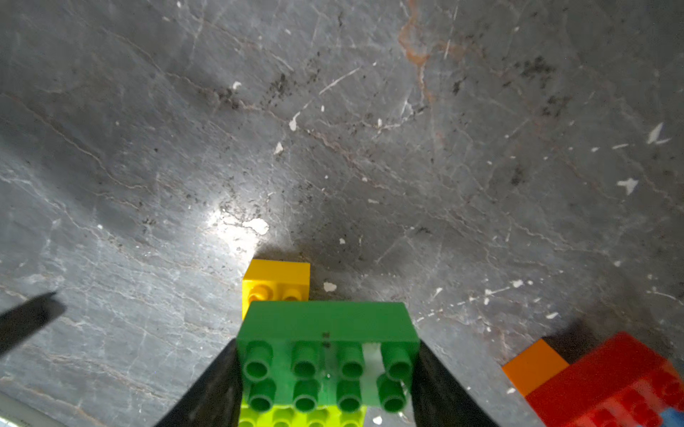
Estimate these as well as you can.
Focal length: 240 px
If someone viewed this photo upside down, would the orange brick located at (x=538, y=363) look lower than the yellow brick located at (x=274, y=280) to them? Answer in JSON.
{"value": "no"}
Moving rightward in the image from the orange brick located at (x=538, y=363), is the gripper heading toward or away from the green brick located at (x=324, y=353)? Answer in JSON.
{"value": "away from"}
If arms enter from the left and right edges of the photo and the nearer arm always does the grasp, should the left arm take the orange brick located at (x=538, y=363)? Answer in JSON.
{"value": "no"}
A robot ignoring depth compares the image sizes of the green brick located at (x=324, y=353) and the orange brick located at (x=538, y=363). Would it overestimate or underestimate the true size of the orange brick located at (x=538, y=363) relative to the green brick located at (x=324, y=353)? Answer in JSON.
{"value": "underestimate"}
